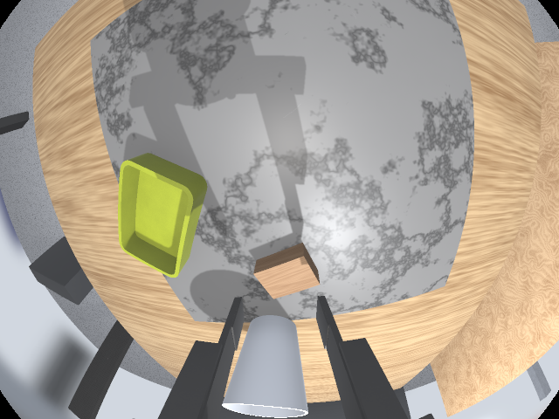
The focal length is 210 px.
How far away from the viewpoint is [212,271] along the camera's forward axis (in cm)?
19.8

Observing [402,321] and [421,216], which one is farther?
[402,321]

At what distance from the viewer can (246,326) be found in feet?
0.786

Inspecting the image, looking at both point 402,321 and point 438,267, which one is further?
point 402,321

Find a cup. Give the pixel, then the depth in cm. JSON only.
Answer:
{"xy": [268, 371], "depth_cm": 15.1}

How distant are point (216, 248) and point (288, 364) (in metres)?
0.136

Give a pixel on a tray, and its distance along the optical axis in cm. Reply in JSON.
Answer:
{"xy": [159, 211], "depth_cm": 16.8}

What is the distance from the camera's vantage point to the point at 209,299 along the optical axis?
0.719 feet

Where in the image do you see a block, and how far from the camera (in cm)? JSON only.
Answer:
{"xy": [286, 271], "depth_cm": 16.7}

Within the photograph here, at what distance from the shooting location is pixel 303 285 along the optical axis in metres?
0.173

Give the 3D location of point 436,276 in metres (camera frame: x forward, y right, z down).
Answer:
(0.191, 0.189, 0.080)

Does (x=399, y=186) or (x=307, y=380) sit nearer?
(x=399, y=186)

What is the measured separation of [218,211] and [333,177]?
3.78 inches

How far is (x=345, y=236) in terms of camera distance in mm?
171

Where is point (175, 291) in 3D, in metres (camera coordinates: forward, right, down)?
(0.220, -0.129, 0.102)

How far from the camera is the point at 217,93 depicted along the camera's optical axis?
12.8 centimetres

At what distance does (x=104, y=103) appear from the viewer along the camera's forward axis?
12.7cm

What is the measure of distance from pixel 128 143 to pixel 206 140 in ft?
0.263

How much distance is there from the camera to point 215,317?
0.235 meters

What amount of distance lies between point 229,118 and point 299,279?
0.461 feet
